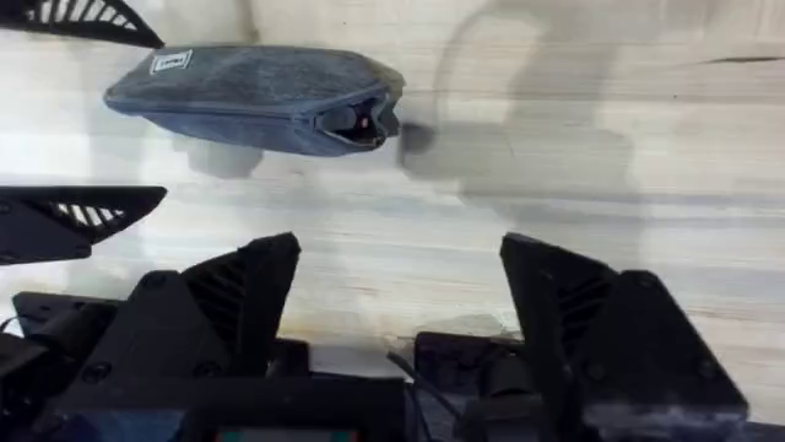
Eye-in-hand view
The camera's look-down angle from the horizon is 67°.
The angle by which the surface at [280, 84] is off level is 43°.
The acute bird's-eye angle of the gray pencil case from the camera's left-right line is 5°.
